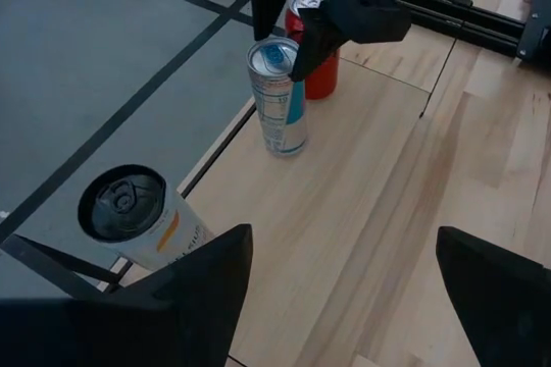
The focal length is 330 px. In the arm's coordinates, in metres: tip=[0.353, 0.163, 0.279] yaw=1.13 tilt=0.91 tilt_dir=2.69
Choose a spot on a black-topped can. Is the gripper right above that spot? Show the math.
Black-topped can: pixel (139, 218)
Spot straight below the gripper: (332, 347)
Offset right in the image ≈ -0.123 m
Offset up in the image ≈ 0.049 m
Image right, in the arm's axes = (cos(yaw), sin(yaw)) = (cos(1.13), sin(1.13)) = (0.427, 0.904)
Image up, in the arm's axes = (-sin(yaw), cos(yaw)) = (-0.904, 0.427)
Move = offset right · image right + offset up · image up = -0.123 · (0.427, 0.904) + 0.049 · (-0.904, 0.427) = (-0.097, -0.090) m
New position = tip + move = (0.353, 0.163) + (-0.097, -0.090) = (0.256, 0.073) m
Length of the move = √((-0.097)² + (-0.090)²) = 0.132 m
Lined up (within 0.02 m)? 0.132 ≥ 0.02, so no
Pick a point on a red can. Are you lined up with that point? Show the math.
Red can: pixel (322, 80)
Spot straight below the gripper: (332, 347)
Offset right in the image ≈ -0.009 m
Offset up in the image ≈ 0.296 m
Image right, in the arm's axes = (cos(yaw), sin(yaw)) = (cos(1.13), sin(1.13)) = (0.427, 0.904)
Image up, in the arm's axes = (-sin(yaw), cos(yaw)) = (-0.904, 0.427)
Move = offset right · image right + offset up · image up = -0.009 · (0.427, 0.904) + 0.296 · (-0.904, 0.427) = (-0.271, 0.118) m
New position = tip + move = (0.353, 0.163) + (-0.271, 0.118) = (0.082, 0.281) m
Length of the move = √((-0.271)² + 0.118²) = 0.296 m
Lined up (within 0.02 m)? 0.296 ≥ 0.02, so no
